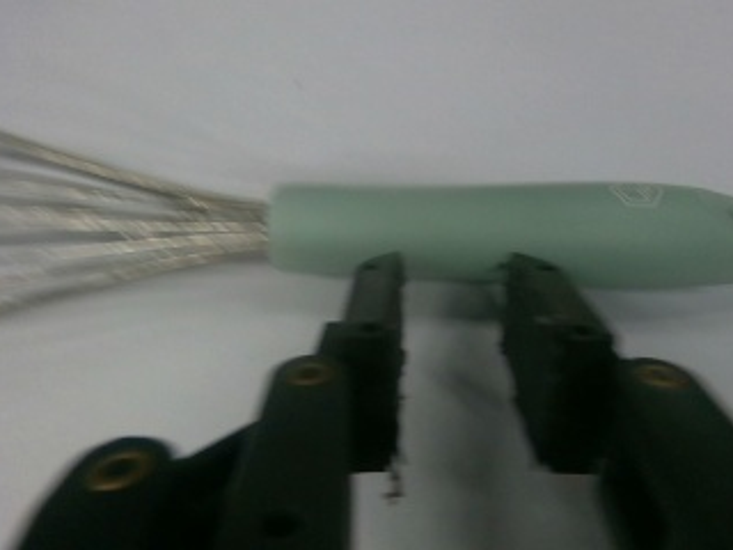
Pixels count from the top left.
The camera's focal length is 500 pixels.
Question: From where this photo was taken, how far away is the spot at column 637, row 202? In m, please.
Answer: The camera is 0.097 m from the spot at column 637, row 202.

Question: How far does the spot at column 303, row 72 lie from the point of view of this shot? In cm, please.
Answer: Close to 17.4 cm.

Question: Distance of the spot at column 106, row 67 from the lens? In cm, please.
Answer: Depth: 19.4 cm.

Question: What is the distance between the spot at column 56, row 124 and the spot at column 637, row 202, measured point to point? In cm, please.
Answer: It's about 19.2 cm.

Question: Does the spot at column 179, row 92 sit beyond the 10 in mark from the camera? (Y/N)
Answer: N

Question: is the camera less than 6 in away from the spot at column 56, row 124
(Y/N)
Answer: N

